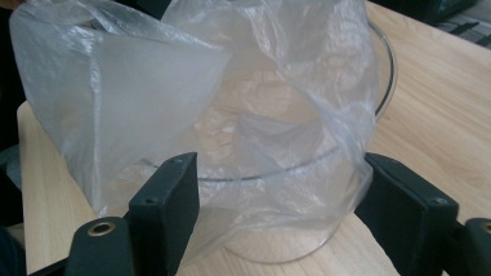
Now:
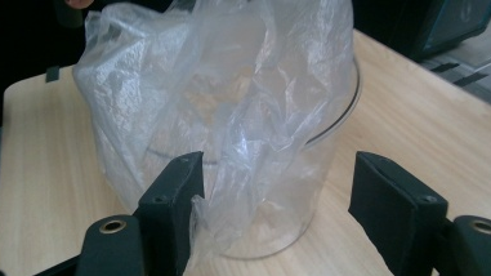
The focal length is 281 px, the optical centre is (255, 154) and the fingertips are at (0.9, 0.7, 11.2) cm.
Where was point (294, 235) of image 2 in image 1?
[328, 232]
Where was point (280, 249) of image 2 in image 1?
[315, 248]
